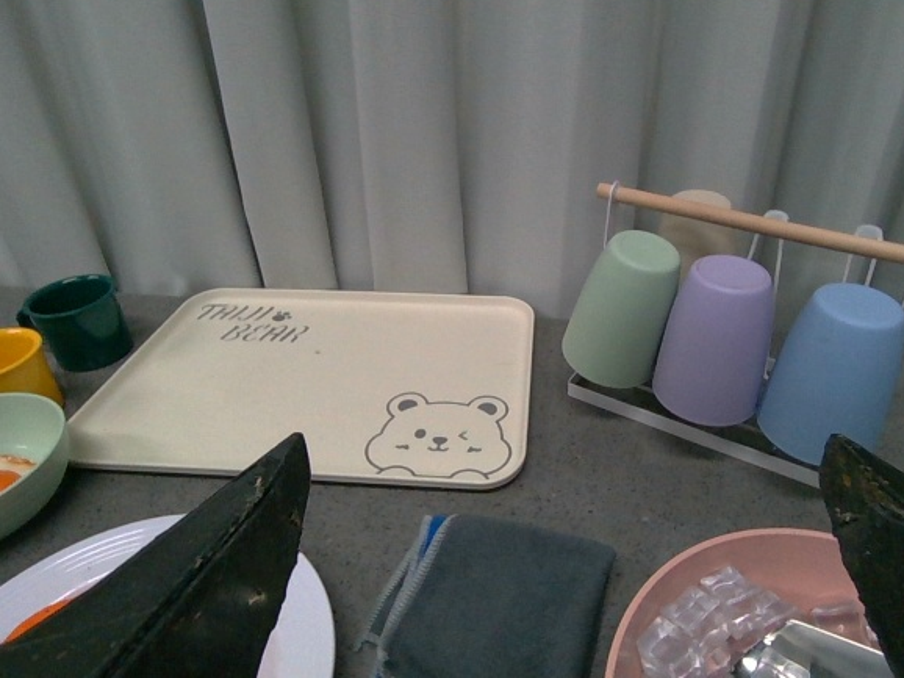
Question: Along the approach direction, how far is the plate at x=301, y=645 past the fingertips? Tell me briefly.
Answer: 0.130 m ahead.

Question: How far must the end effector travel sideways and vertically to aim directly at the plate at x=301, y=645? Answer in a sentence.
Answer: The offset is 0.121 m left and 0.268 m down.

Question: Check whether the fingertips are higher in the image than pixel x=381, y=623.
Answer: Yes.

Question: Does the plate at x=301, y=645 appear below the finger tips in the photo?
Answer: Yes.

